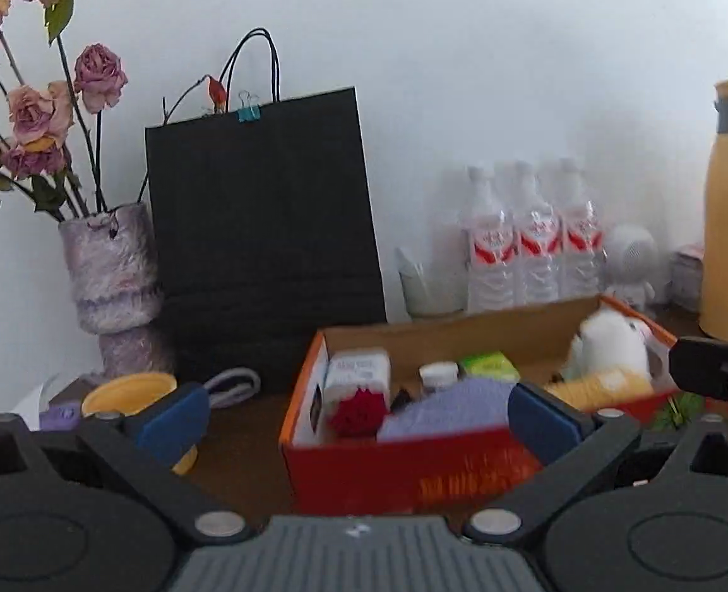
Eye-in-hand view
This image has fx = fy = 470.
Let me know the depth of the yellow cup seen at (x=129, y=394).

41.8 cm

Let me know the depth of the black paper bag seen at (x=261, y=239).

50.7 cm

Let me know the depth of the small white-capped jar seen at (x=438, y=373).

49.8 cm

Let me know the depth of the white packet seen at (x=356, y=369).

47.5 cm

